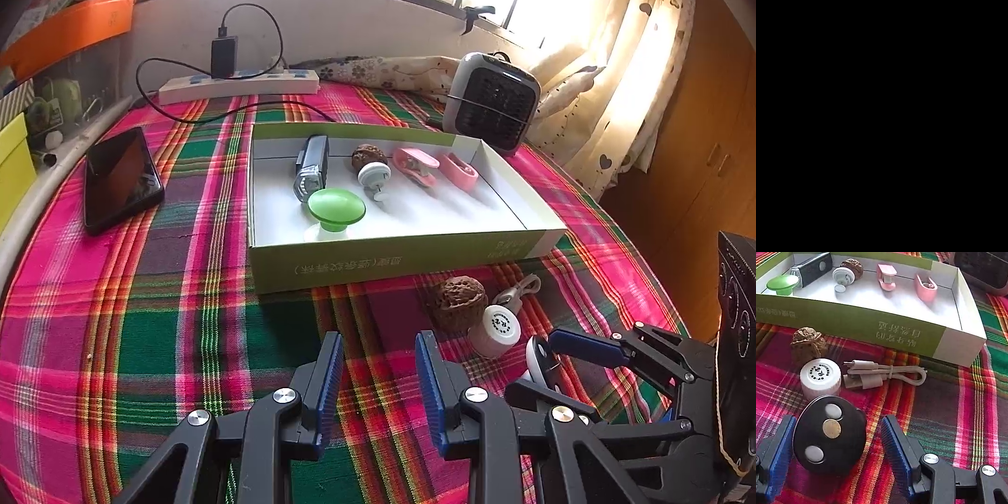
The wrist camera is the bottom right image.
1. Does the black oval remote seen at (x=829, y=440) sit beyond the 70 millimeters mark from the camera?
Yes.
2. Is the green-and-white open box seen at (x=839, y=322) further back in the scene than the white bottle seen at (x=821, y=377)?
Yes.
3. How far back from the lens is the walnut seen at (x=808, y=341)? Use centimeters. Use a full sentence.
Along the camera's viewing axis, the walnut seen at (x=808, y=341) is 12.6 centimeters out.
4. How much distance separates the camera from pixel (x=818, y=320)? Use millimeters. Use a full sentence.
Pixel (x=818, y=320) is at a depth of 159 millimeters.
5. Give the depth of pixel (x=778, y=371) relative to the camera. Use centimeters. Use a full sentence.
From where the picture was taken, pixel (x=778, y=371) is about 14.3 centimeters away.
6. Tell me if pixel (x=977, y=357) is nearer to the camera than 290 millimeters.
Yes.
